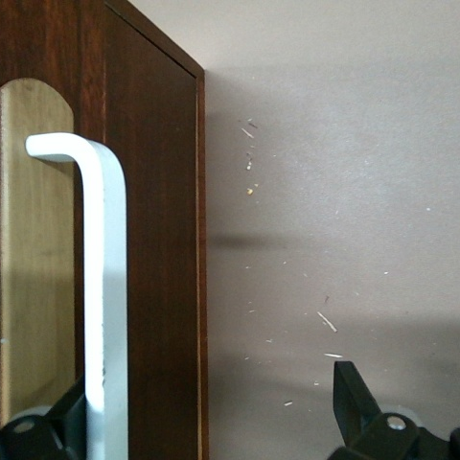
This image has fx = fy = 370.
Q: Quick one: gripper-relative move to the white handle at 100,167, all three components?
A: I'd say 38 millimeters left, 88 millimeters up and 35 millimeters back.
